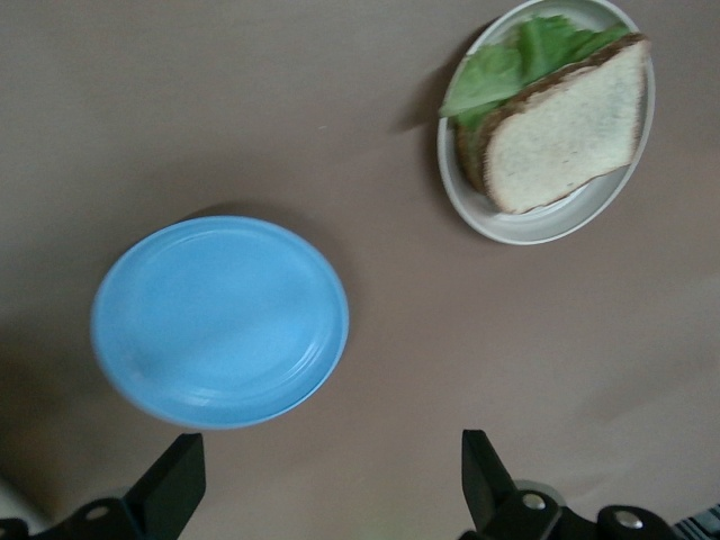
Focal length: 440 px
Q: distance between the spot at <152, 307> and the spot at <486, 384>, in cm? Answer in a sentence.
It comes to 35.3 cm.
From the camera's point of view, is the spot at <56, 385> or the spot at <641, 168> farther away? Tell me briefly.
Looks like the spot at <641, 168>.
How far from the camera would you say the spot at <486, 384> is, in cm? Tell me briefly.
Looks like 49.1 cm.
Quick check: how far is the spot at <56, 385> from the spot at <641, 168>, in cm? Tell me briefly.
Close to 57.8 cm.
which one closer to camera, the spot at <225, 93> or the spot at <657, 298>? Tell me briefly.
The spot at <225, 93>.
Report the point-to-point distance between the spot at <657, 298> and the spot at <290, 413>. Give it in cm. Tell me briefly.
~43.7 cm
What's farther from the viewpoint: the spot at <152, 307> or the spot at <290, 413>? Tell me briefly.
The spot at <290, 413>, I'd say.
